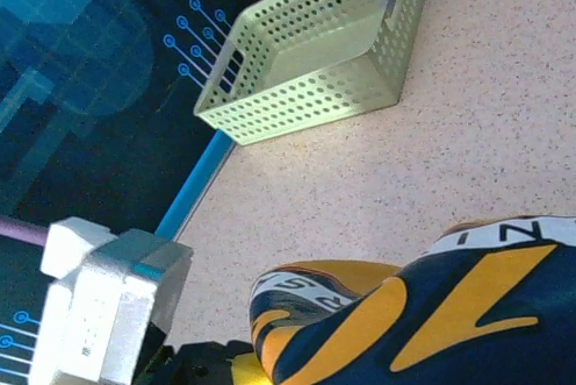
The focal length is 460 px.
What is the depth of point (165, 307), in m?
0.161
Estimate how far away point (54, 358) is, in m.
0.142
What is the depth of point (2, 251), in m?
0.579
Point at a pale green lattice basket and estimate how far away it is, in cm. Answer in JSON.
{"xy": [324, 45], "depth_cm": 66.5}
